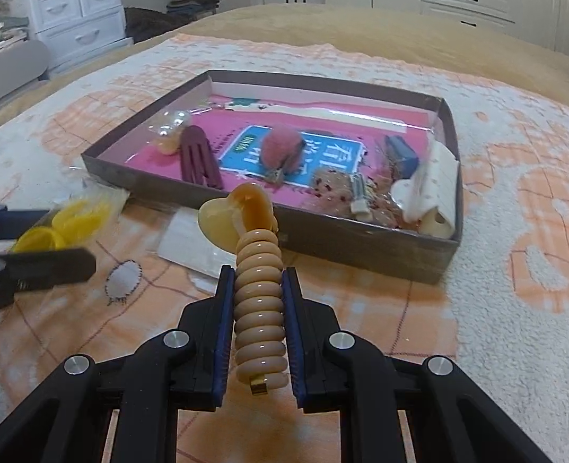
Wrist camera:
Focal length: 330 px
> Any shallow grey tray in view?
yep
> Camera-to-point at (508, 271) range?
184 millimetres
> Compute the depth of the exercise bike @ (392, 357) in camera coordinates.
I can't spot any exercise bike.
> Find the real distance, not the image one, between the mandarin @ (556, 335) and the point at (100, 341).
I don't see the mandarin anywhere in the frame.
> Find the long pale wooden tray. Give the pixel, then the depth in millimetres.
I can't see the long pale wooden tray here.
